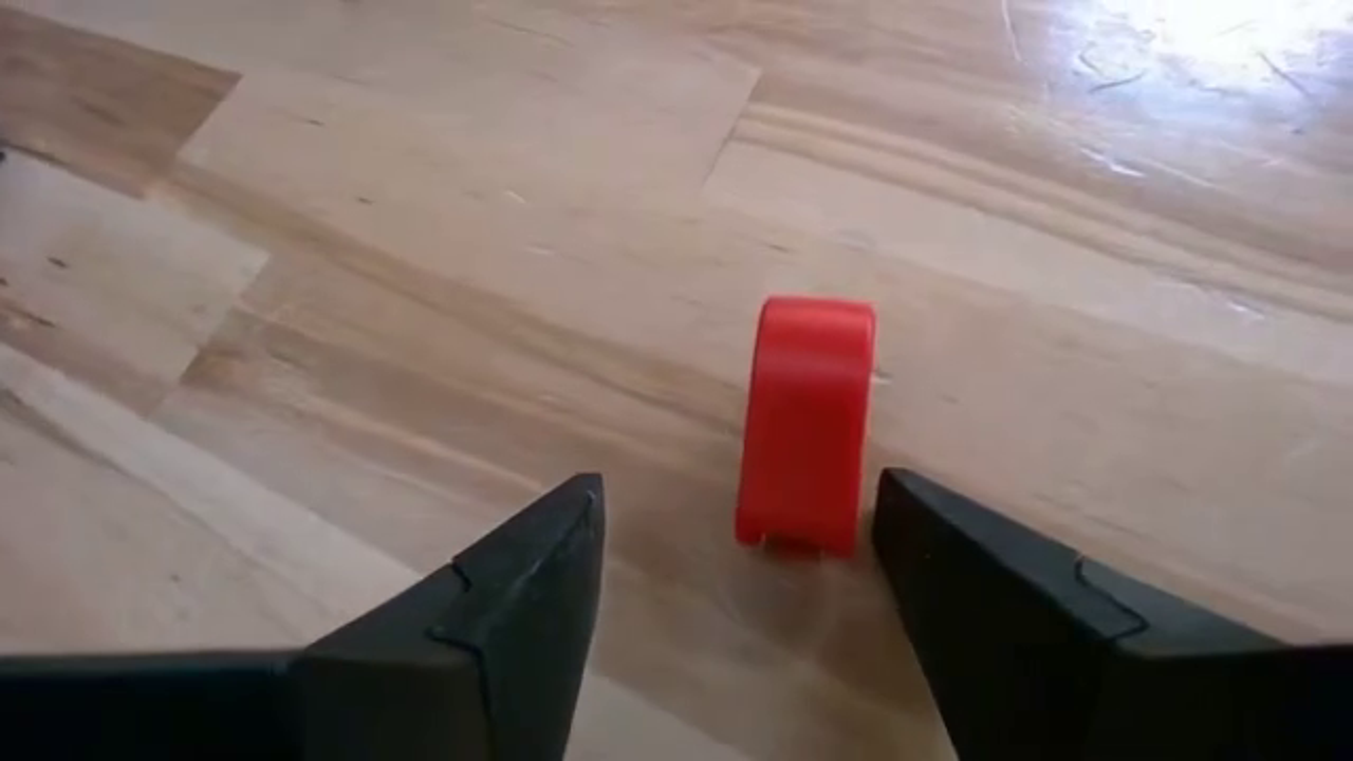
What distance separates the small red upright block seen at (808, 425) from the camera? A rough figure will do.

9 centimetres from the camera.

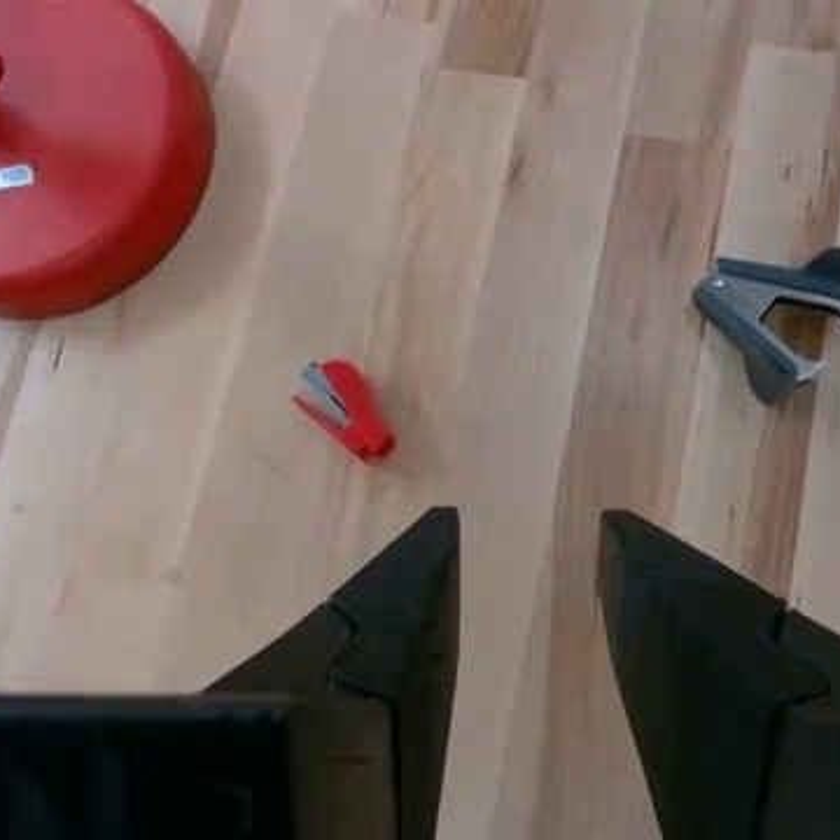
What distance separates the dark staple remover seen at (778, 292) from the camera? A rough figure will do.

27 centimetres from the camera.

